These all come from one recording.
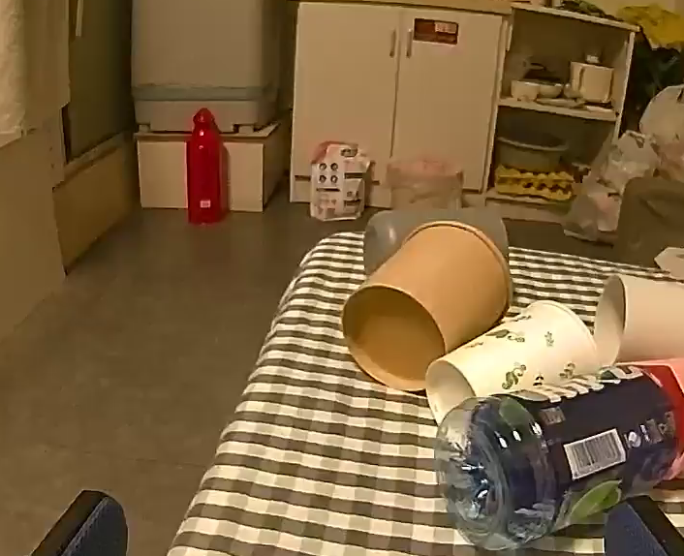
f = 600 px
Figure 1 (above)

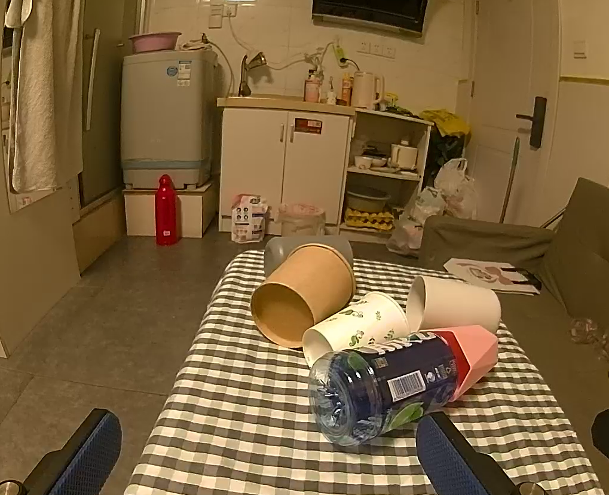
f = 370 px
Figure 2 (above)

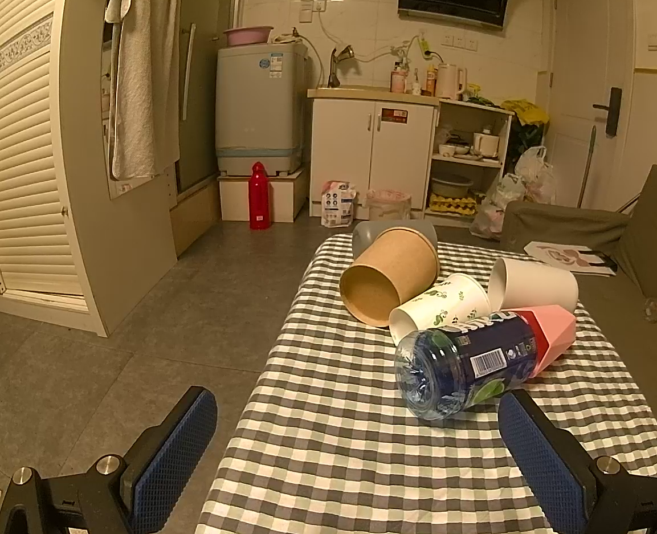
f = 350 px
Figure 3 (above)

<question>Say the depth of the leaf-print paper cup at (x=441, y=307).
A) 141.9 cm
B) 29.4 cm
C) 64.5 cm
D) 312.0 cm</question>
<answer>B</answer>
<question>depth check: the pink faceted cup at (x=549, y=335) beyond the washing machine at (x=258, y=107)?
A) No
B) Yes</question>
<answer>A</answer>
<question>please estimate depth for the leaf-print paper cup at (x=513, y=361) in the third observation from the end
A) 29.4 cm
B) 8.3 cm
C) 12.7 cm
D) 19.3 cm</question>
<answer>A</answer>
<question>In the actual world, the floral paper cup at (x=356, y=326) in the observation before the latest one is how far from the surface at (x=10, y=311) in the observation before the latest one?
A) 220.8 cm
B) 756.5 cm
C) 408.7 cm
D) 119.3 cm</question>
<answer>D</answer>
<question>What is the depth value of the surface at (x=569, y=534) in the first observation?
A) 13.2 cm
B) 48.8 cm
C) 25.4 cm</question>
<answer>C</answer>
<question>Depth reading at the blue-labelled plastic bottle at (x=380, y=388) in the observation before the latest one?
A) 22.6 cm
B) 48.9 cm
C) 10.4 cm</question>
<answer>A</answer>
